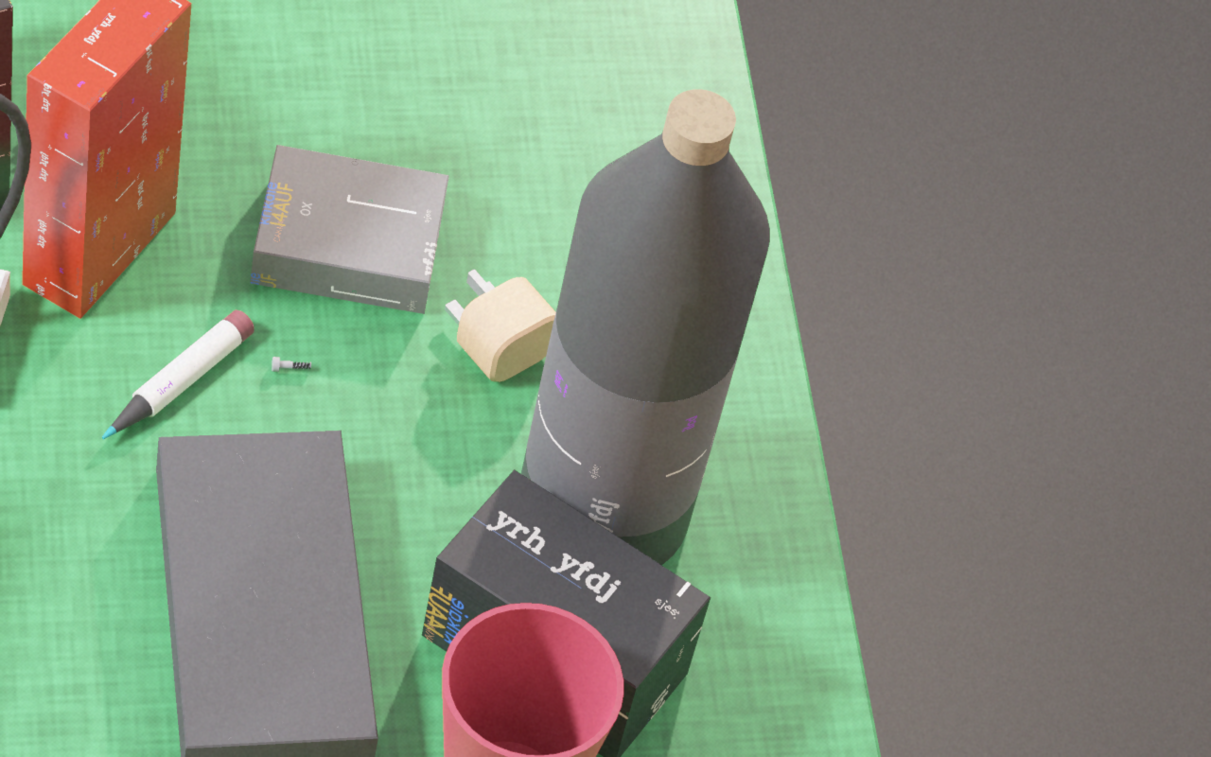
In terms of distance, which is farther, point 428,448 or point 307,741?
point 428,448

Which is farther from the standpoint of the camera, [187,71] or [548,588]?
[187,71]

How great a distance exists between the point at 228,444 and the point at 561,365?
188mm

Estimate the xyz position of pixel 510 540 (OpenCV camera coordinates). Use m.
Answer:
(-0.045, 0.077, 1.801)

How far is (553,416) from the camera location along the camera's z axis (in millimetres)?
1806

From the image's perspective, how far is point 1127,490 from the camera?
309.3 centimetres

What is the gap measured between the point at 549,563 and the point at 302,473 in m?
0.142

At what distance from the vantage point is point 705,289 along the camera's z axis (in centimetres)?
169.4

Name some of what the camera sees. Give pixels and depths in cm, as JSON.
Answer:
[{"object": "bottle", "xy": [650, 328], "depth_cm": 171.2}]

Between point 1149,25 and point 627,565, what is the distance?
5.596 ft

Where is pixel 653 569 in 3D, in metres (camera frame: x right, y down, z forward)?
(0.023, 0.090, 1.803)

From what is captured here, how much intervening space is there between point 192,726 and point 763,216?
356 mm

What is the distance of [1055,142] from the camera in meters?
3.296

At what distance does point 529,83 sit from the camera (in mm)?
2059

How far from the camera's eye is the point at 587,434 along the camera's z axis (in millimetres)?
1791

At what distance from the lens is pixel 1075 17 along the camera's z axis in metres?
3.383

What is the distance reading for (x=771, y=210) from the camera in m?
2.032

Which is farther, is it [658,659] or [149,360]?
[149,360]
